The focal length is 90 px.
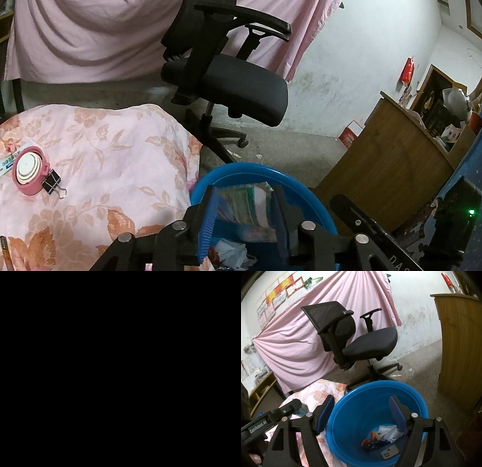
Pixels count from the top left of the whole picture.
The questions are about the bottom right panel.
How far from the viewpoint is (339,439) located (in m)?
0.203

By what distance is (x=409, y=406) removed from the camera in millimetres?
225

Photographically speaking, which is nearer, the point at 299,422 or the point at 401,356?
the point at 299,422

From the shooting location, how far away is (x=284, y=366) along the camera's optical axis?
911mm

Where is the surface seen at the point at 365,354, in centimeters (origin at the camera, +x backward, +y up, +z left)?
(-45.7, 8.4, -2.8)

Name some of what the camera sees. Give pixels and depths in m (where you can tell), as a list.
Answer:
- brown wooden cabinet (459,355)
- blue plastic basin (355,396): 0.310 m
- black office chair (371,344): 0.497 m

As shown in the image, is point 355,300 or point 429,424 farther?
point 355,300

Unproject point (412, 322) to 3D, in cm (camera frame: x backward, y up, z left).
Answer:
(-97.8, 66.4, -70.4)

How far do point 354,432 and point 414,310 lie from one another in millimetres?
1429

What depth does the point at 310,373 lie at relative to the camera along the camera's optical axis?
3.354ft

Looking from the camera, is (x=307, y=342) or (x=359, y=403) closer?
(x=359, y=403)

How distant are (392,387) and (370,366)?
53.2 cm

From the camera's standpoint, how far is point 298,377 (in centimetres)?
100.4

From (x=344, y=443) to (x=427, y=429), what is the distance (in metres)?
0.245

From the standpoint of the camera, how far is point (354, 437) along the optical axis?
279mm

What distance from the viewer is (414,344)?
1134mm

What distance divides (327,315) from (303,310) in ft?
0.668

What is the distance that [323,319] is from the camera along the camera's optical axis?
1.826 ft
